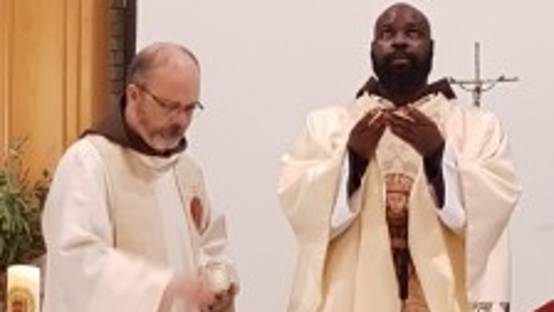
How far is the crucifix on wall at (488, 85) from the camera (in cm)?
814.8
